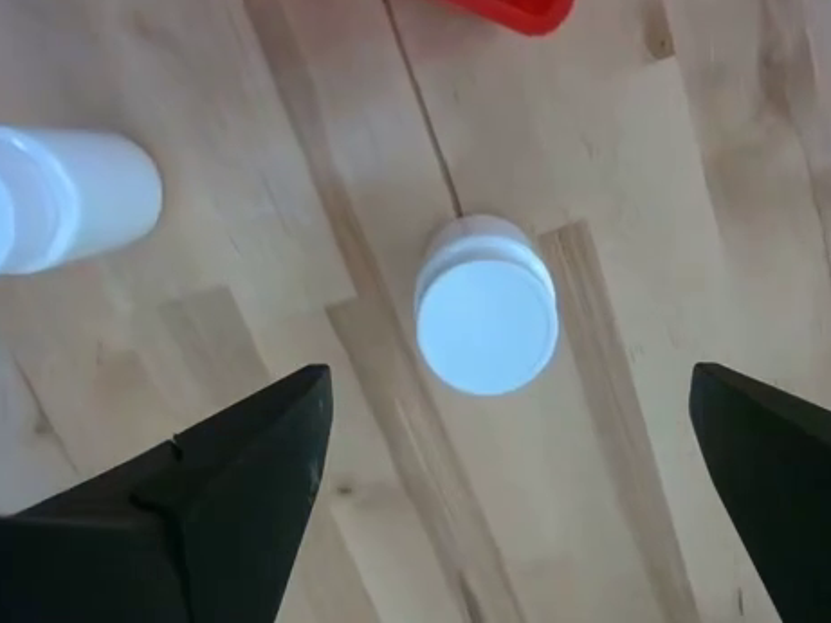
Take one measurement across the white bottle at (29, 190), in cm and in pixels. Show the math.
Physical size ≈ 3.9 cm
Endpoints: (29, 128), (29, 272)
Apparent size = 272 - 128 = 144 px
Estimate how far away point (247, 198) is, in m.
0.21
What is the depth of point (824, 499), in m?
0.07
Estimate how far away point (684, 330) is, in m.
0.22
